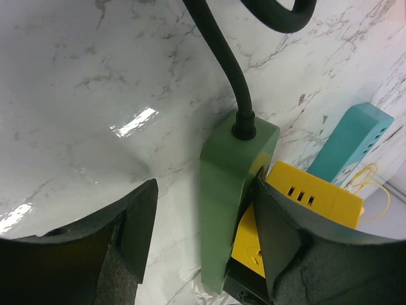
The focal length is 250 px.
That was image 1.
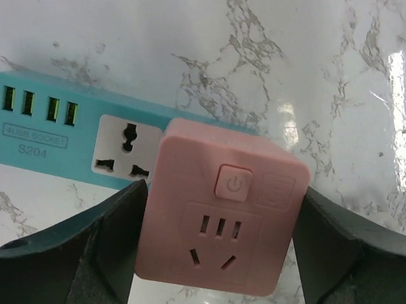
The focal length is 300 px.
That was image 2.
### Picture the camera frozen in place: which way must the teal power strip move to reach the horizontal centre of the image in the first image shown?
left

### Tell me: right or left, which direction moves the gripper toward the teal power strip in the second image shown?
left

